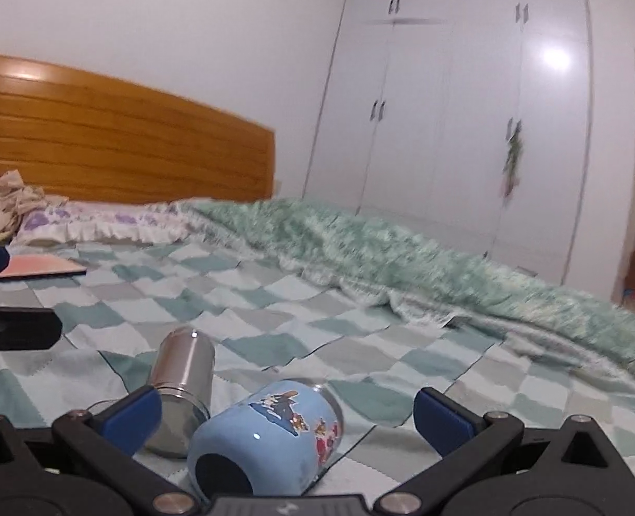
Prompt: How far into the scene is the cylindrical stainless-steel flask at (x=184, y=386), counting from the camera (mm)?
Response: Maybe 290 millimetres.

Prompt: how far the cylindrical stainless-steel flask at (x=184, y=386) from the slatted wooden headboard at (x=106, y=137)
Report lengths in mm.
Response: The distance is about 1419 millimetres.

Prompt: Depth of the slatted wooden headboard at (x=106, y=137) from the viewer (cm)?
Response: 134.2 centimetres from the camera.

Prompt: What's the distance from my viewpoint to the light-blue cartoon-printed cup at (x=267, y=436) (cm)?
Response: It's roughly 22.2 centimetres from the lens.

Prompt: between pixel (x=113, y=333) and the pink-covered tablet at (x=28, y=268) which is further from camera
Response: It would be the pink-covered tablet at (x=28, y=268).

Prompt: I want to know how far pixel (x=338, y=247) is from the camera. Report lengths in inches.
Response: 47.7 inches, roughly.

